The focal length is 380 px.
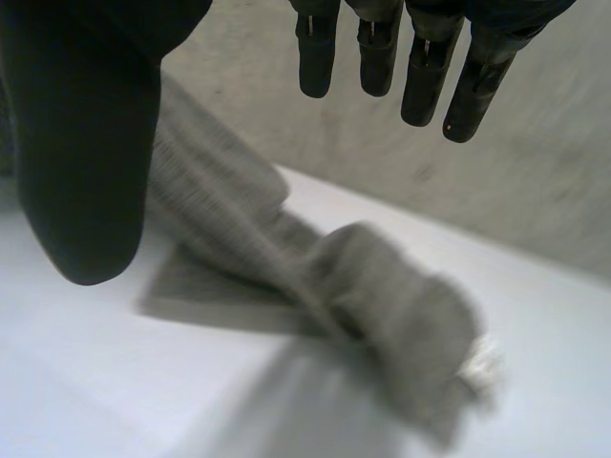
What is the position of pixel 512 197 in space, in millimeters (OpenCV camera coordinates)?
(328, -44, 584)

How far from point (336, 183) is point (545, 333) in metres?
0.40

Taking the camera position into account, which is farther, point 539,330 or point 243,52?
point 243,52

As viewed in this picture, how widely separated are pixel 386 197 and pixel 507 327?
29.3 cm

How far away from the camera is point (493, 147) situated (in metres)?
0.57

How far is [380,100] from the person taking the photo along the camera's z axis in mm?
620

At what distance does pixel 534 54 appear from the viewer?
0.52 m

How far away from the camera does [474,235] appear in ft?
2.04

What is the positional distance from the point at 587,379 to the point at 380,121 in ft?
1.47

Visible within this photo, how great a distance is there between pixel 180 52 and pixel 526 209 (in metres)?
0.69

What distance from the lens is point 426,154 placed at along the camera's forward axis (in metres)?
0.62

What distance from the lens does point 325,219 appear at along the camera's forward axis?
1.891 feet

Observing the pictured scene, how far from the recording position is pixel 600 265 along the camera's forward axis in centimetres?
56.2

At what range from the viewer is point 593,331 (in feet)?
1.52

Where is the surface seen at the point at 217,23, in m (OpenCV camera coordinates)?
(-0.159, -0.379, 0.698)

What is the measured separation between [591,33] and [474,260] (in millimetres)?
334

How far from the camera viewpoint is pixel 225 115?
748 mm

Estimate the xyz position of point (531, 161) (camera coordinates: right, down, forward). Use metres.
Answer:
(0.343, -0.096, 0.559)

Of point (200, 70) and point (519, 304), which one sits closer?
point (519, 304)

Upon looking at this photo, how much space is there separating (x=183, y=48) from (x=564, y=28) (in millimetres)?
641
